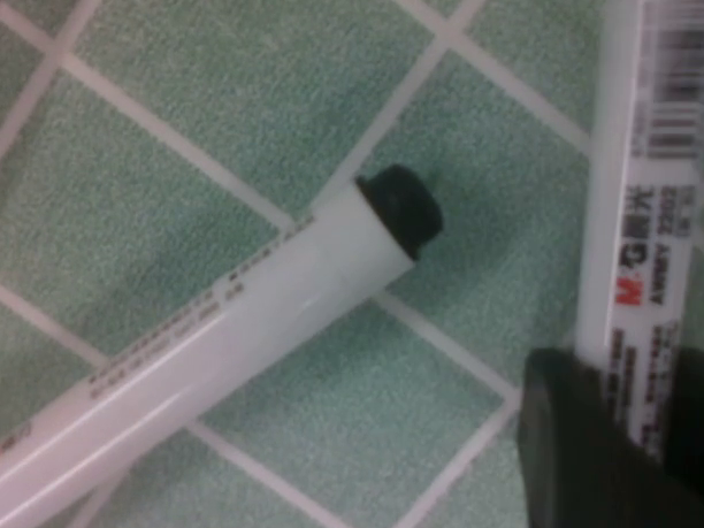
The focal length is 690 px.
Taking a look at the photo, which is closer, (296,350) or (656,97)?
(656,97)

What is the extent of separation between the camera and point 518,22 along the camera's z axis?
0.370ft

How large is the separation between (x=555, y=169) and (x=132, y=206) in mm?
72

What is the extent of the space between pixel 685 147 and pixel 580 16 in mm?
30

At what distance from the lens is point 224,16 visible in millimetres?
114

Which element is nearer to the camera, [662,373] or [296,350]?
[662,373]

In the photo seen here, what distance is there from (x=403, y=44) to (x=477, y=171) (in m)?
0.024

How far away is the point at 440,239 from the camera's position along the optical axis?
121mm

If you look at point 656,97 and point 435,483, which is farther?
point 435,483

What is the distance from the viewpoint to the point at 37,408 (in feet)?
0.425

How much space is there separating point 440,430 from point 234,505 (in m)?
0.041

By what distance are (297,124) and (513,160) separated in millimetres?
37

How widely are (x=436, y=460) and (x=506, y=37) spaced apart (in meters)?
0.075

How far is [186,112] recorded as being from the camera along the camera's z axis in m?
0.117

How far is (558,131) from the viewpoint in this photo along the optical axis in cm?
11.6

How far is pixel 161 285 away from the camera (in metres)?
0.123

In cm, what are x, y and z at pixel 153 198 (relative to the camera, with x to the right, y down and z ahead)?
(-3.4, -1.1, 12.0)

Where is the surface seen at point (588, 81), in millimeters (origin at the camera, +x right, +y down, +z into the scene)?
(38, -30, 114)

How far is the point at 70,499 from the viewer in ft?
0.393

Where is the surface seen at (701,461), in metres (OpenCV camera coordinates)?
(0.049, 0.028, 0.100)

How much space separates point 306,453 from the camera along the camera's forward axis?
12.9 cm
